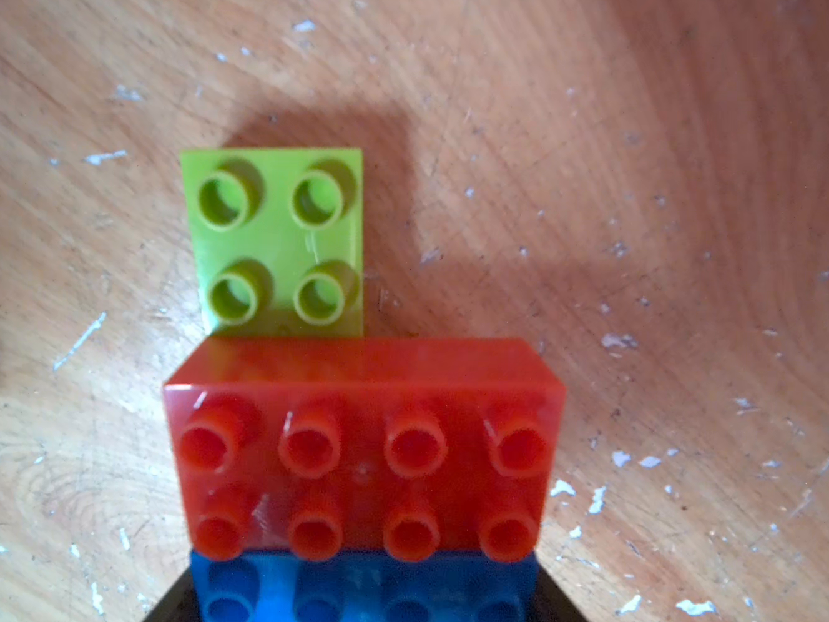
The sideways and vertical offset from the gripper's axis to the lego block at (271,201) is 0.018 m to the left and 0.074 m up.
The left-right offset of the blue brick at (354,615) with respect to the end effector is 0.003 m to the left.
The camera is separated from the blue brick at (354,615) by 0.082 m.
